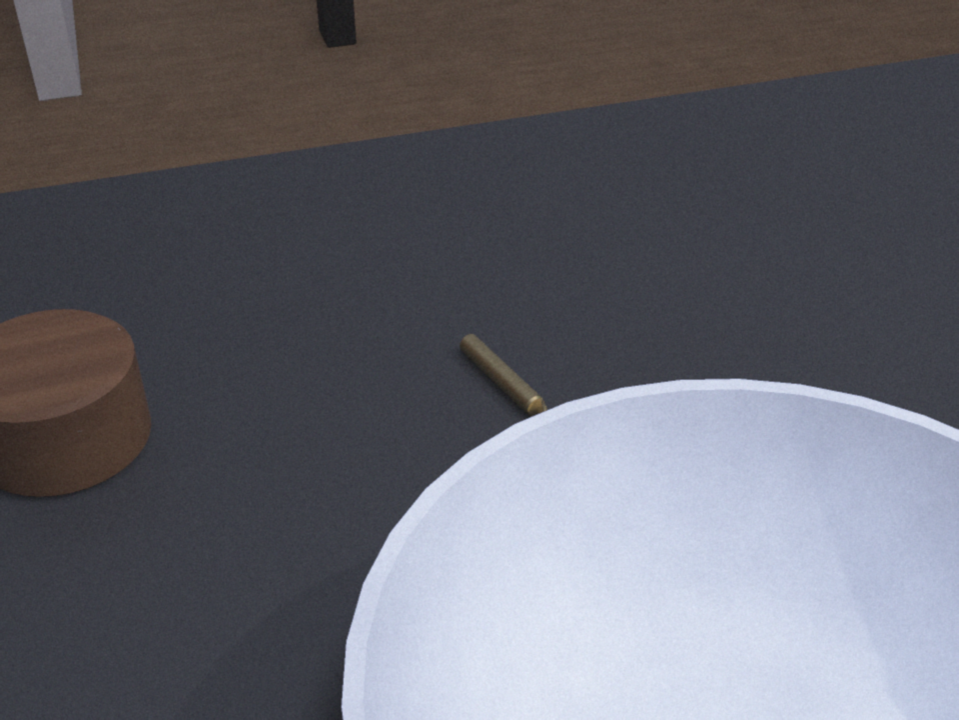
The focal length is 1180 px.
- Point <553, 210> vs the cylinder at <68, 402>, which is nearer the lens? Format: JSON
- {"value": "cylinder at <68, 402>"}
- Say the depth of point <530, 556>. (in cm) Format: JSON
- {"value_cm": 21.6}
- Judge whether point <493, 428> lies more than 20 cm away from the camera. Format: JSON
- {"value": true}
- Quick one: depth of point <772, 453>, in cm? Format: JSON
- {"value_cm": 22.4}
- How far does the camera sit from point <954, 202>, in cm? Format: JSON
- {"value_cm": 35.4}
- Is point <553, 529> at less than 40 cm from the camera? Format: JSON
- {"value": true}
